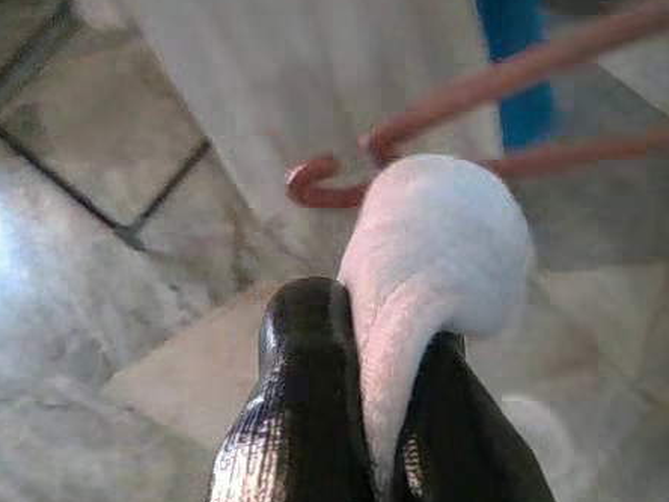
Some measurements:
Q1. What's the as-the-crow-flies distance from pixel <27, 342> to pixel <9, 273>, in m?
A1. About 0.182 m

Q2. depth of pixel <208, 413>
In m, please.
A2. About 0.860 m

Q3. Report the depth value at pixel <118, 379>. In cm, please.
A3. About 93.6 cm

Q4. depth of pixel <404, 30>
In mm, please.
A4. About 689 mm

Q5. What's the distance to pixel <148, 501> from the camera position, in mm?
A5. About 822 mm

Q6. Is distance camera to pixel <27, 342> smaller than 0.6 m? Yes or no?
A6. No

